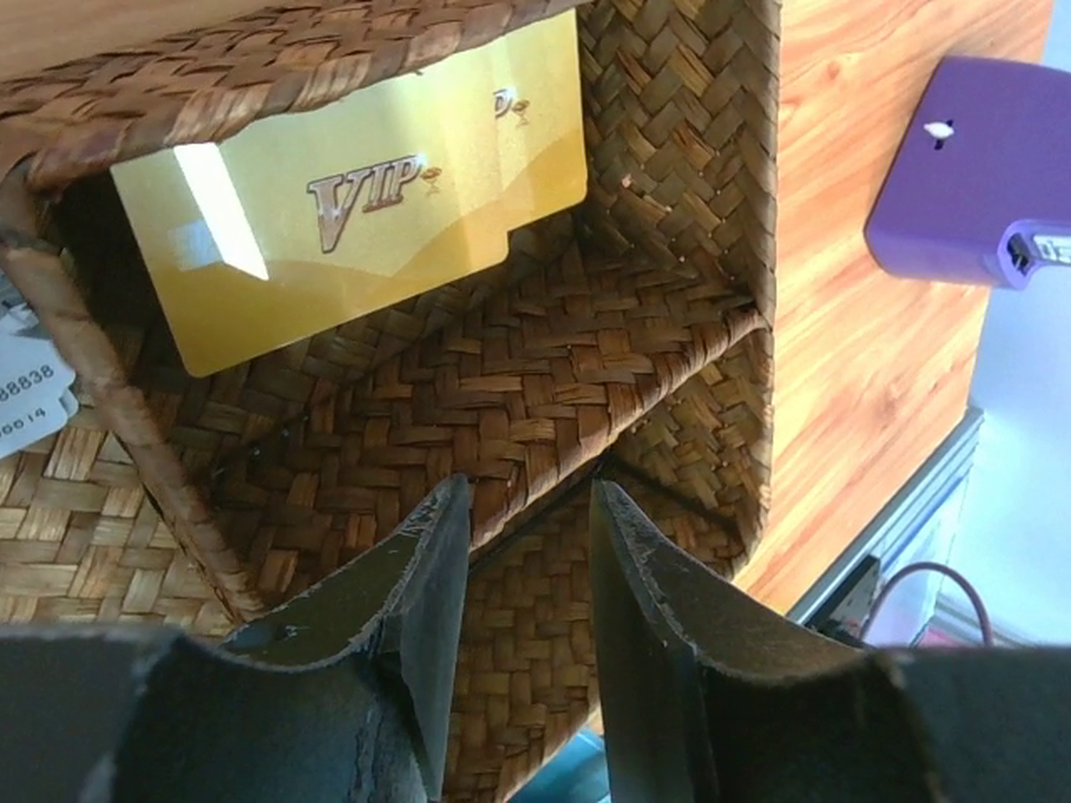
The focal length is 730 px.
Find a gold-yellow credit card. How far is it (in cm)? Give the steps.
Position in the image: (307, 221)
Edges: (151, 273), (497, 158)
Span in pixels = sqrt((497 - 151)**2 + (273 - 158)**2) = 365 px
Real span ~ 8.3 cm
Depth = focal length * real span / span in pixels = 730 * 8.3 / 365 = 16.6 cm
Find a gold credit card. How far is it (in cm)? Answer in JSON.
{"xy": [534, 54], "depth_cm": 17.4}
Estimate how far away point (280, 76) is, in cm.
11.6
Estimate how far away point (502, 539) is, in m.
0.252
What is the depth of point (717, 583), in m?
0.091
